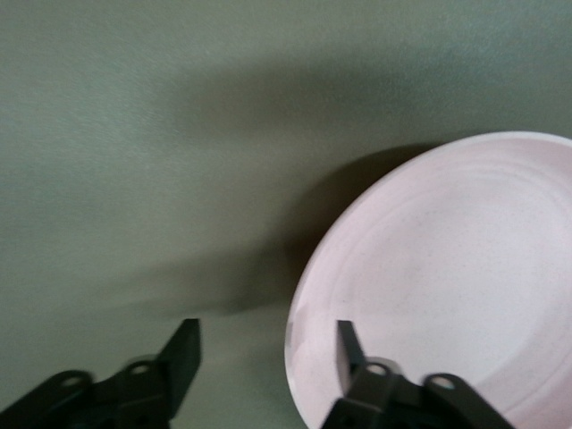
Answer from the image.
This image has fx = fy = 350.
If I want the fingers aimed exactly at the pink plate at [445, 264], how do I shift them without going forward? Round it.
10 centimeters to the right and 3 centimeters up to line up with the pink plate at [445, 264].
What is the forward (approach-axis) distance from the jaw tips to the pink plate at [445, 264]? Round it.
Around 3 centimeters to go.
